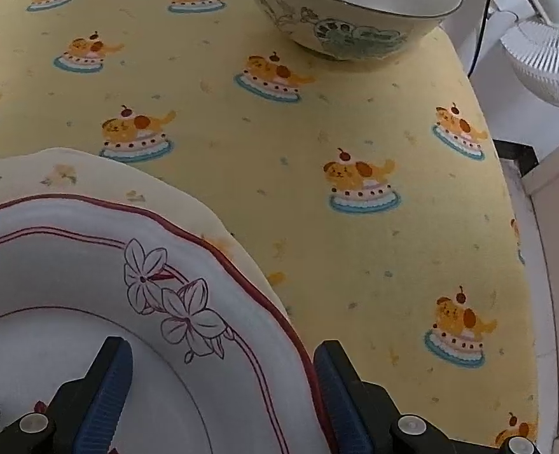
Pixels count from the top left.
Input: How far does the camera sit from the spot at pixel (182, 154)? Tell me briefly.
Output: Close to 18.5 centimetres.
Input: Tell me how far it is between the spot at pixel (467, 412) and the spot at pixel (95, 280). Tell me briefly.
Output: 17.4 centimetres or so.
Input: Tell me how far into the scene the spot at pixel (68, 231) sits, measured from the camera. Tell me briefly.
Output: 10.7 centimetres from the camera.
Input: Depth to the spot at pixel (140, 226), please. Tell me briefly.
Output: I'd estimate 10.7 centimetres.
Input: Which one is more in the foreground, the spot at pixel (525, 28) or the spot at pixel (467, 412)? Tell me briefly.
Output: The spot at pixel (467, 412) is nearer.
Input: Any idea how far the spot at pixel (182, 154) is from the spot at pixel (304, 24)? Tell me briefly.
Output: It comes to 8.7 centimetres.
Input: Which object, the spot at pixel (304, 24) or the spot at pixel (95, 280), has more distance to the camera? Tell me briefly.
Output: The spot at pixel (304, 24).
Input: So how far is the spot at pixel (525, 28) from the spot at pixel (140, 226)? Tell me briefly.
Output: The distance is about 57.9 centimetres.
